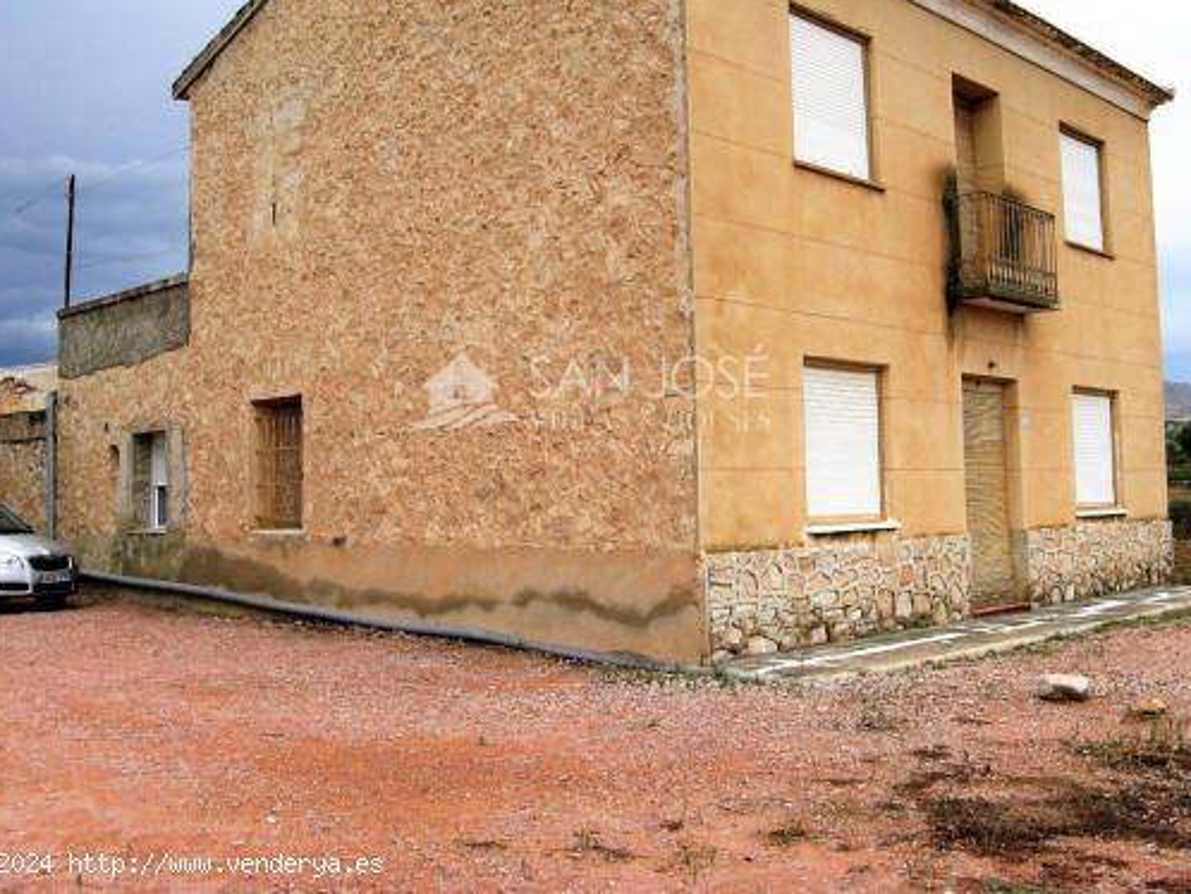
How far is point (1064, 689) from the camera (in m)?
8.305
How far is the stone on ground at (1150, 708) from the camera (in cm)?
762.1
